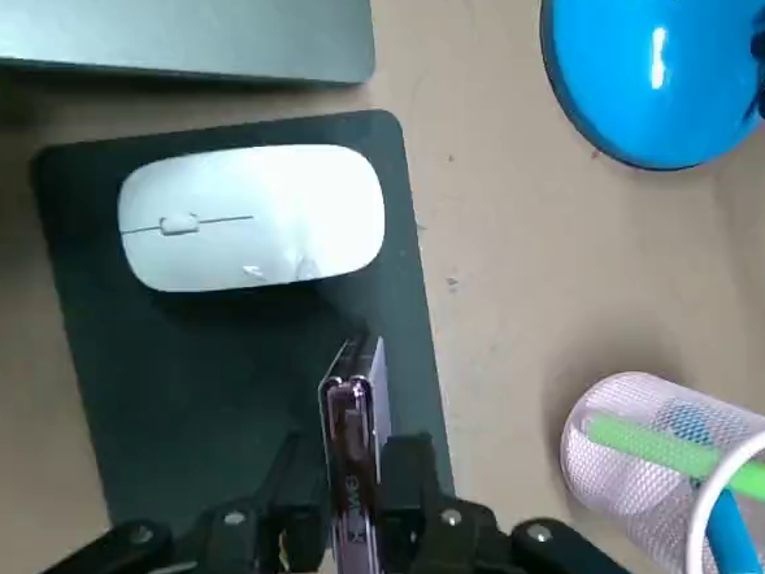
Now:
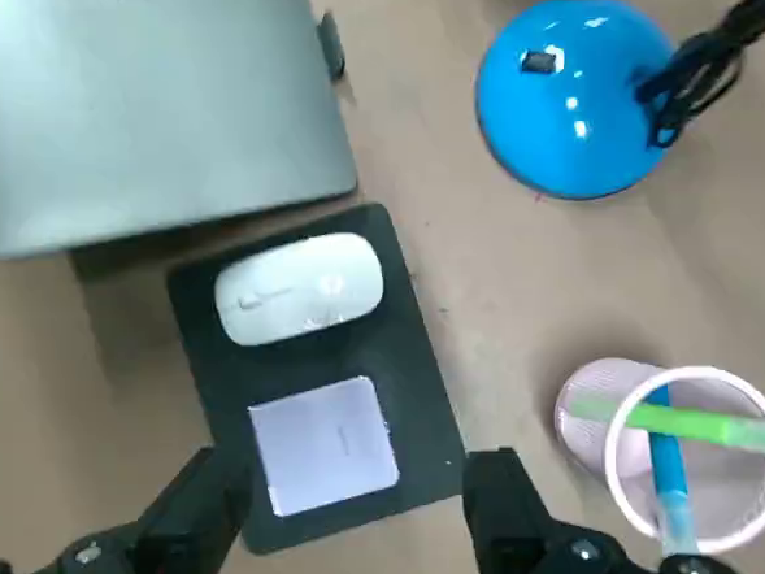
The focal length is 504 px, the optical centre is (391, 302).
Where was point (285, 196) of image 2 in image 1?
[264, 65]
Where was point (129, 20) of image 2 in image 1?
out of view
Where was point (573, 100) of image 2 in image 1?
[662, 34]
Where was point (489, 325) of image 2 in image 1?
[505, 311]
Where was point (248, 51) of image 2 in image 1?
out of view
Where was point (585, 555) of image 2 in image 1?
on the gripper
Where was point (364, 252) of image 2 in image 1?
[365, 181]
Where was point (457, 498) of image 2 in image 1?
hidden
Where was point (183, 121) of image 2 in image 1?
out of view
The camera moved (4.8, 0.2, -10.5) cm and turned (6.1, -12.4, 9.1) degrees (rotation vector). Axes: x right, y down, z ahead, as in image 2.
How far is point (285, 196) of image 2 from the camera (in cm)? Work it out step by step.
In image 1: (264, 65)
Lens distortion: small
With the camera's turn undone = (264, 65) rotated by (-6.1, 12.4, -9.1) degrees = (349, 147)
Disparity in x = 349 - 285 = 64 px
Pixels from centre = 349 - 391 = -42 px
Depth = (focal length * move right - pixels from centre * move ahead) / disparity = (504 * 4.8 - (-42) * (-10.5)) / 64 = (2419.2 - 441) / 64 = 1978.2 / 64 = 30.9 cm
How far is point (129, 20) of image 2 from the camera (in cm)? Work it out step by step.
In image 1: out of view, so can't triangulate
Estimated depth ≈ 29.0 cm
